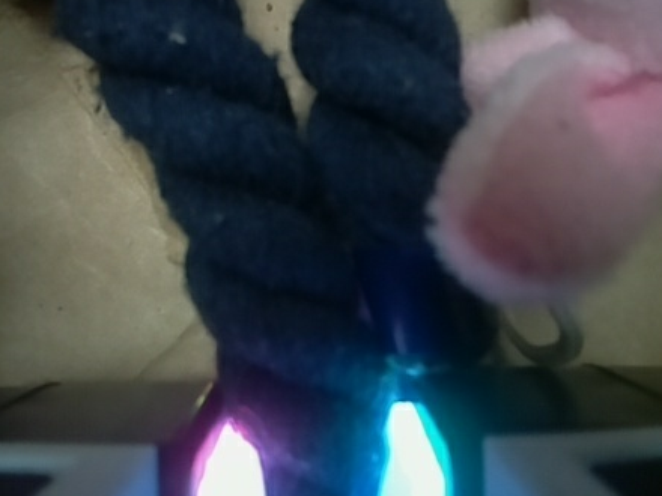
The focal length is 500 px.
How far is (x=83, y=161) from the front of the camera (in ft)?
0.196

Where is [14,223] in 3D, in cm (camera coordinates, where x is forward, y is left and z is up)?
(6.0, 4.0, 0.3)

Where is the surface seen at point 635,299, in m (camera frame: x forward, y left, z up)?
(0.065, -0.040, -0.007)

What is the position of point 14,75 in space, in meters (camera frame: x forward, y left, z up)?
(0.059, 0.041, 0.022)

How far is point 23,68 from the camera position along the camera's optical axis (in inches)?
2.34

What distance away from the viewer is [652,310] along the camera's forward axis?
6.6cm

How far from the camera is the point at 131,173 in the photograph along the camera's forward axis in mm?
60

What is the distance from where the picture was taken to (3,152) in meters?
0.060

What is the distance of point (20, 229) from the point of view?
0.060 metres

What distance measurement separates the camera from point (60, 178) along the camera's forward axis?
0.060m

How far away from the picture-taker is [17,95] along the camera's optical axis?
0.059 metres

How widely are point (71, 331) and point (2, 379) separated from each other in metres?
0.012

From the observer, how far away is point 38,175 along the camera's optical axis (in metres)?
0.060
